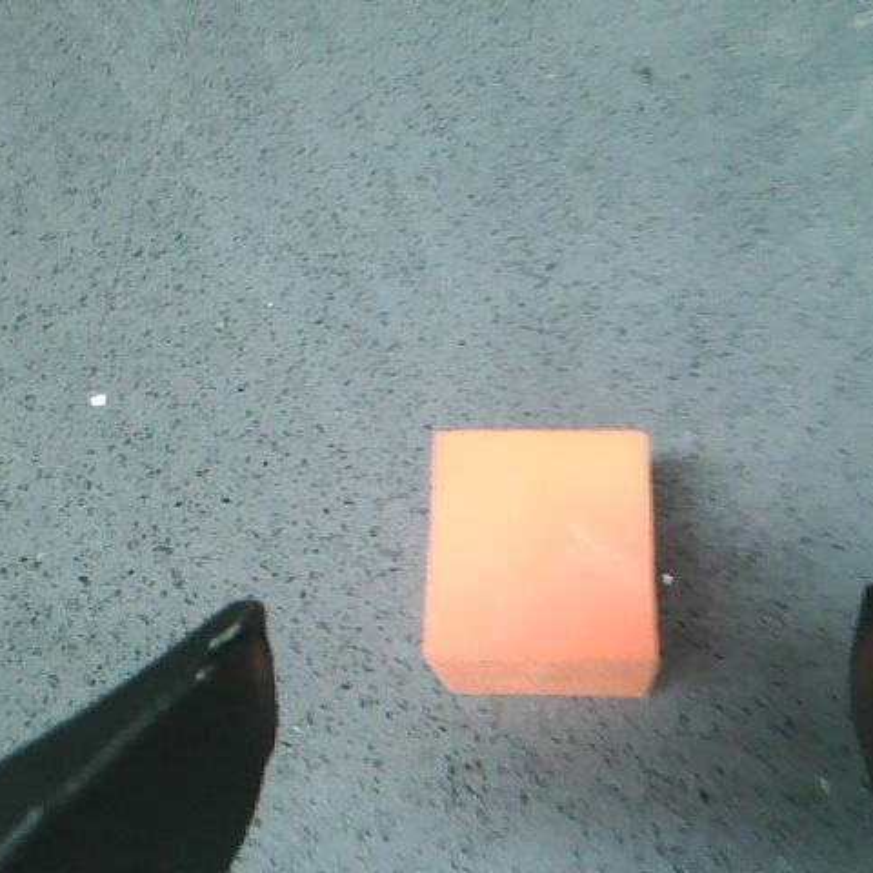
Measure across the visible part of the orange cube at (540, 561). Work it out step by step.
True span ≈ 5.8 cm
Endpoints: (430, 560), (654, 563)
Span in pixels = √((654 − 430)² + (563 − 560)²) = 224 px
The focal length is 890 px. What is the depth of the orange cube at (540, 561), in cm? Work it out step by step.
Depth = focal length × true span ÷ span in pixels = 890 × 5.8 ÷ 224 = 23.0 cm
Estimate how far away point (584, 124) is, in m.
0.382
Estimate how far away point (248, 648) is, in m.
0.103
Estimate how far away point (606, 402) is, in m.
0.322
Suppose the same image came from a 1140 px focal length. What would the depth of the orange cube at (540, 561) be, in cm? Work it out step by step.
Depth = focal length × true span ÷ span in pixels = 1140 × 5.8 ÷ 224 = 29.5 cm
